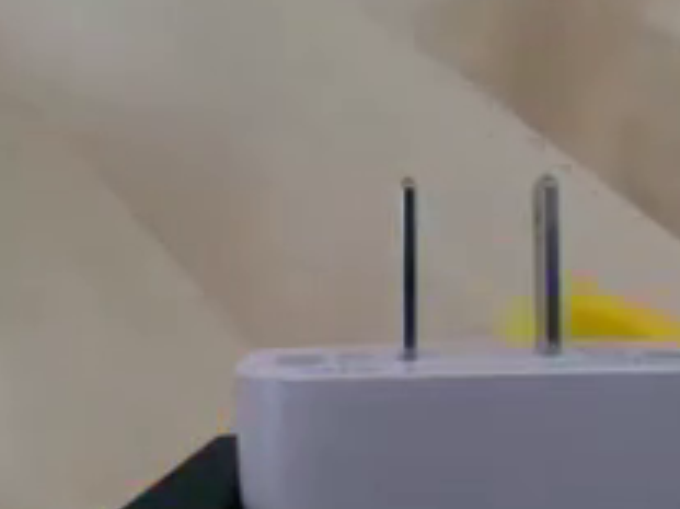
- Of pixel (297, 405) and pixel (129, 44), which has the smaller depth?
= pixel (297, 405)
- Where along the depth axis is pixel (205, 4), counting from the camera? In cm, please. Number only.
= 33.7
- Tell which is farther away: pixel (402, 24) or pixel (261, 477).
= pixel (402, 24)
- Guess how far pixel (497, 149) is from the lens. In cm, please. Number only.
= 27.8
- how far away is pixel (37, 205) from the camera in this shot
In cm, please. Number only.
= 30.7
